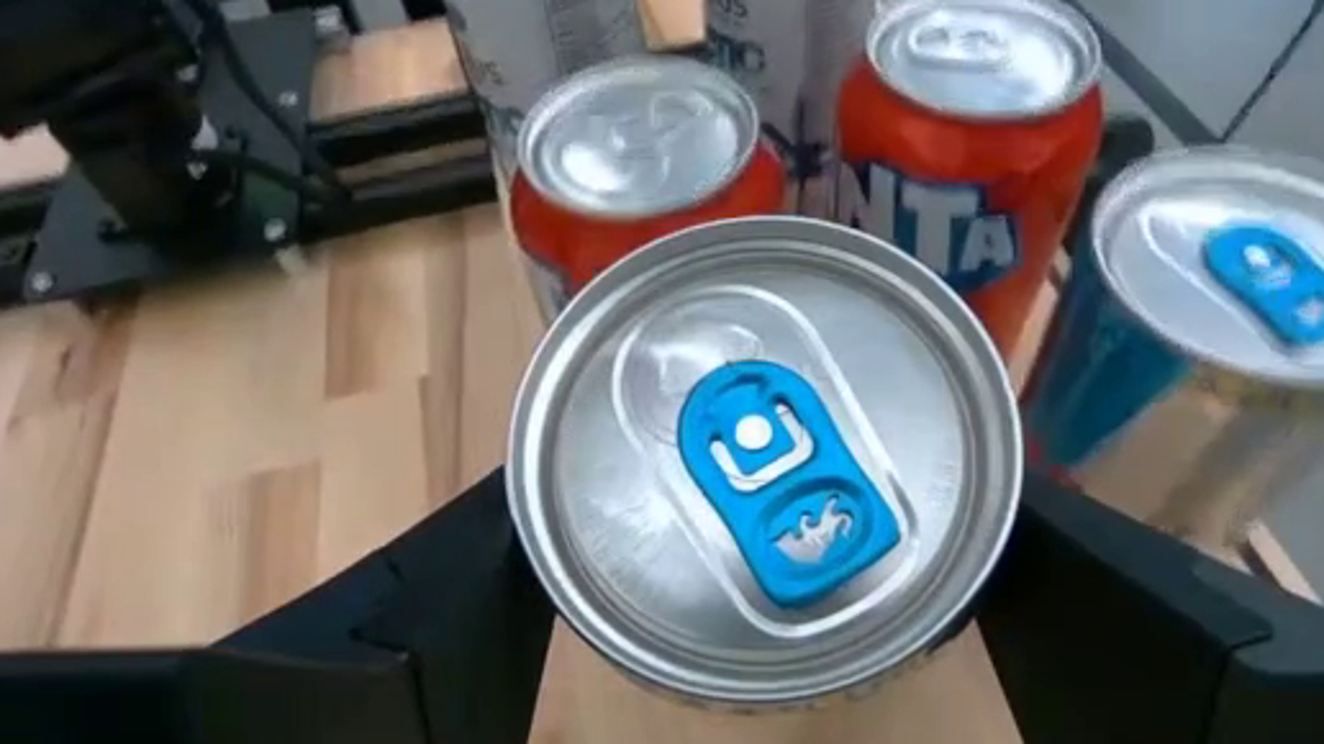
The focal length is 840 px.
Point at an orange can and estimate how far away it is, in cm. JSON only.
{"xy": [647, 162], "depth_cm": 18.0}
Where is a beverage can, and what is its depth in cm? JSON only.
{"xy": [765, 447], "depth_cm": 8.5}
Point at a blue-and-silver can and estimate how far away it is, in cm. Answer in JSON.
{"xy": [1256, 306], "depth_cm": 13.0}
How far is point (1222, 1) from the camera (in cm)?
196.4
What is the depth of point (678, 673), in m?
0.08
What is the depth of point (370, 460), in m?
0.34
